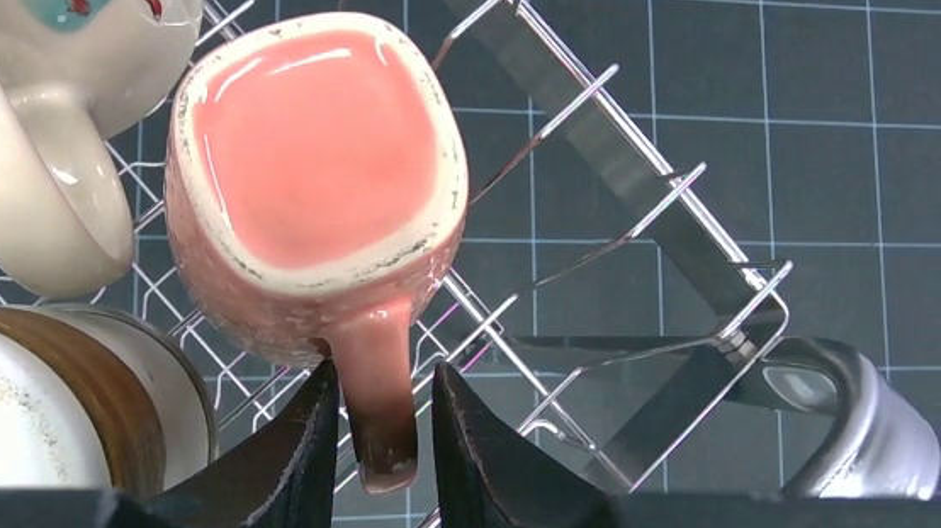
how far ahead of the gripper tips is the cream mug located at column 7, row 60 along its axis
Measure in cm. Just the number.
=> 3.6
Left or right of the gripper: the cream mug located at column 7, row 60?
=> left
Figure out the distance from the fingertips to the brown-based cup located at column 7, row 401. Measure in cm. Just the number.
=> 7.6
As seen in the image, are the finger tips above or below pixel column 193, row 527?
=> above
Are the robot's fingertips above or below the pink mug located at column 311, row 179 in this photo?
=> below
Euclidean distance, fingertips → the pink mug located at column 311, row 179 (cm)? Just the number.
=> 6.1
